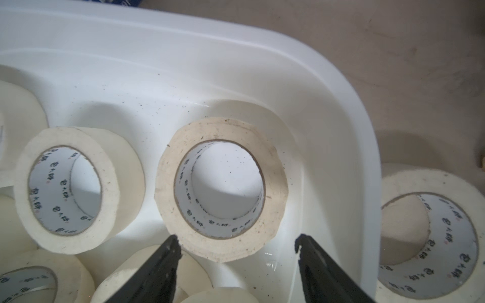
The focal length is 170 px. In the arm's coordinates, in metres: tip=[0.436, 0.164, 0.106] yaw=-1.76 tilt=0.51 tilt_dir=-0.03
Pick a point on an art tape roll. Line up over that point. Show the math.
Art tape roll: pixel (79, 188)
Going straight down, the gripper lands at: (248, 204)
Offset right in the picture ≈ -0.199 m
Offset up in the picture ≈ 0.012 m
Picture right, in the arm's axes = (cos(yaw), sin(yaw)) = (cos(-1.76), sin(-1.76)) = (-0.188, -0.982)
Picture up, in the arm's axes = (-sin(yaw), cos(yaw)) = (0.982, -0.188)
Move = offset right * picture right + offset up * picture up = -0.199 * (-0.188, -0.982) + 0.012 * (0.982, -0.188) = (0.049, 0.193) m
Target = tip + move = (0.436, 0.164) + (0.049, 0.193) = (0.485, 0.357) m
Length of the move = sqrt(0.049^2 + 0.193^2) = 0.199 m
Already lined up (within 0.02 m)? 0.199 >= 0.02, so no
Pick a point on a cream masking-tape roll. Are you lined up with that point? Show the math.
Cream masking-tape roll: pixel (39, 274)
Going straight down, the gripper lands at: (248, 204)
Offset right in the picture ≈ -0.215 m
Offset up in the picture ≈ -0.067 m
Picture right, in the arm's axes = (cos(yaw), sin(yaw)) = (cos(-1.76), sin(-1.76)) = (-0.188, -0.982)
Picture up, in the arm's axes = (-sin(yaw), cos(yaw)) = (0.982, -0.188)
Move = offset right * picture right + offset up * picture up = -0.215 * (-0.188, -0.982) + (-0.067) * (0.982, -0.188) = (-0.025, 0.224) m
Target = tip + move = (0.436, 0.164) + (-0.025, 0.224) = (0.411, 0.388) m
Length of the move = sqrt((-0.025)^2 + 0.224^2) = 0.225 m
Lined up (within 0.02 m)? 0.225 >= 0.02, so no
